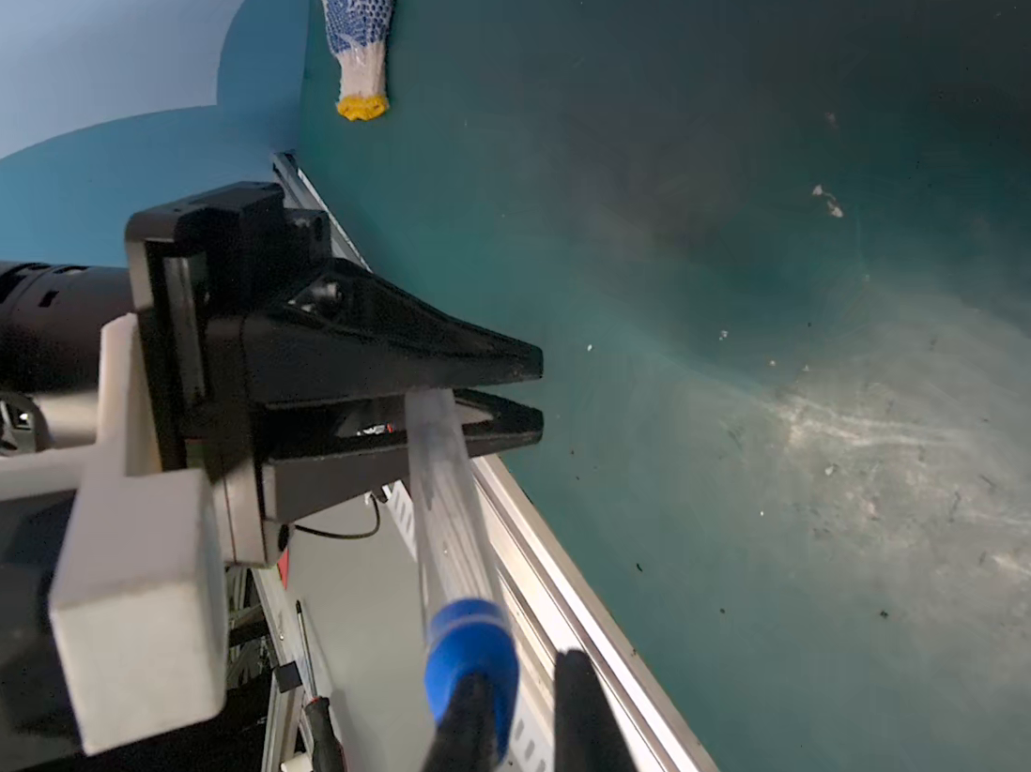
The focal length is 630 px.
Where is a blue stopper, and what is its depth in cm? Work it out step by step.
Location: (467, 642)
Opposite edges: (424, 675), (519, 681)
Span in pixels = sqrt((519 - 424)**2 + (681 - 675)**2) = 95 px
True span ~ 1.4 cm
Distance from the camera = focal length * true span / span in pixels = 630 * 1.4 / 95 = 9.3 cm
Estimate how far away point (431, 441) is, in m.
0.151
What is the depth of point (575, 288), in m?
0.298
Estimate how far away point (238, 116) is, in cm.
61.3
